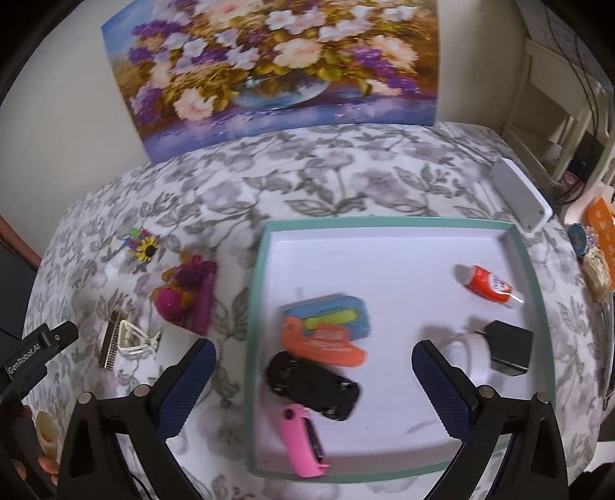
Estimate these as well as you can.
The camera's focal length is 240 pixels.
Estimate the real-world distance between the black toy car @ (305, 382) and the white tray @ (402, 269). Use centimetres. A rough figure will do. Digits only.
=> 14
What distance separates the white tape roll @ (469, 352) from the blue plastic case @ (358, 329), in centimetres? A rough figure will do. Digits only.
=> 9
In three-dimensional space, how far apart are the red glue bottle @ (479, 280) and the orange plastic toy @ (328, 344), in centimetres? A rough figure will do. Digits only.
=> 15
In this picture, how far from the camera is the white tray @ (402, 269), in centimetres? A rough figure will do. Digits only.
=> 22
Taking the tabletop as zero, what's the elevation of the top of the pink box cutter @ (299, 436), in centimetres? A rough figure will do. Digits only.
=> 5
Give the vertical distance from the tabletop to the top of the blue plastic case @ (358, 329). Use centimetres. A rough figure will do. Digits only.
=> 2
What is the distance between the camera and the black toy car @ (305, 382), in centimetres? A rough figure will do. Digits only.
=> 16
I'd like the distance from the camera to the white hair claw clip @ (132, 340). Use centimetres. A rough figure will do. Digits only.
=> 22
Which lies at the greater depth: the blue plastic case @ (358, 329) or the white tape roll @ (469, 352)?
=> blue plastic case
